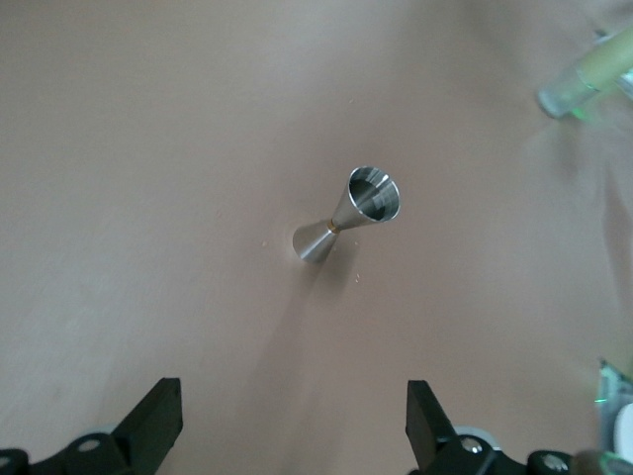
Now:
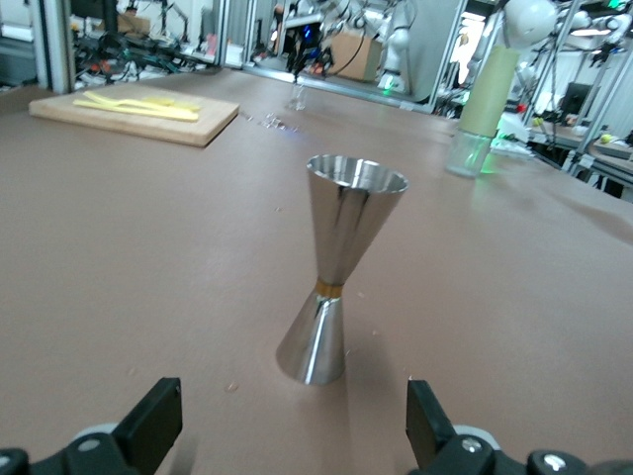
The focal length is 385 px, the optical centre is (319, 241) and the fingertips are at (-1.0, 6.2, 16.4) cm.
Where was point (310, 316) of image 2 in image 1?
[318, 231]
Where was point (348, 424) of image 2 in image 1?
[311, 289]
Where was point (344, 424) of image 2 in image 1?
[309, 290]
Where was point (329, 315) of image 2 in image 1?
[328, 238]
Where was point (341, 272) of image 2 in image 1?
[345, 225]
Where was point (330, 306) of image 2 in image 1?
[330, 235]
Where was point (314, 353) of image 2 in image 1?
[311, 247]
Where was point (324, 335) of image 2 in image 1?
[321, 245]
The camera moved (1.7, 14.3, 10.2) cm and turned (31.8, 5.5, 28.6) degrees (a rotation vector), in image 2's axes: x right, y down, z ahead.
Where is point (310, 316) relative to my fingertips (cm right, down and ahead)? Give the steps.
In image 1: (318, 231)
Lens distortion: small
Without the rotation = (318, 231) rotated by (-31.8, -5.5, -28.6) degrees = (333, 469)
Parallax in y = 469 − 316 = 153 px
Pixels from centre = 469 − 241 = 228 px
Depth = (focal length × move down − pixels from centre × move ahead) ÷ parallax = (385 × 14.3 − 228 × 10.2) ÷ 153 = (5505.5 − 2325.6) ÷ 153 = 3179.9 ÷ 153 = 20.8 cm
Right of the camera = (x − centre x) × depth ÷ focal length = (310 − 319) × 20.8 ÷ 385 = -0.5 cm
Down from the camera = (y − centre y) × depth ÷ focal length = (316 − 241) × 20.8 ÷ 385 = 4.1 cm
From the fingertips = (right, down, depth) − fingertips = (-0.5, 4.1, 20.8) − (-1.0, 6.2, 16.4) = (0.5, -2.1, 4.4) cm
Is that point where the fingertips would close? no
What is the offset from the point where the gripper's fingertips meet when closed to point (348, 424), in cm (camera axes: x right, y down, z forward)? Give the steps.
In image 1: (311, 289)
Lens distortion: small
Without the rotation = (311, 289) rotated by (-31.8, -5.5, -28.6) degrees = (361, 549)
Parallax in y = 549 − 424 = 125 px
Pixels from centre = 549 − 241 = 308 px
Depth = (focal length × move down − pixels from centre × move ahead) ÷ parallax = (385 × 14.3 − 308 × 10.2) ÷ 125 = (5505.5 − 3141.6) ÷ 125 = 2363.9 ÷ 125 = 18.9 cm
Right of the camera = (x − centre x) × depth ÷ focal length = (348 − 319) × 18.9 ÷ 385 = 1.4 cm
Down from the camera = (y − centre y) × depth ÷ focal length = (424 − 241) × 18.9 ÷ 385 = 9.0 cm
From the fingertips = (right, down, depth) − fingertips = (1.4, 9.0, 18.9) − (-1.0, 6.2, 16.4) = (2.4, 2.8, 2.5) cm
Is that point where the fingertips would close? no
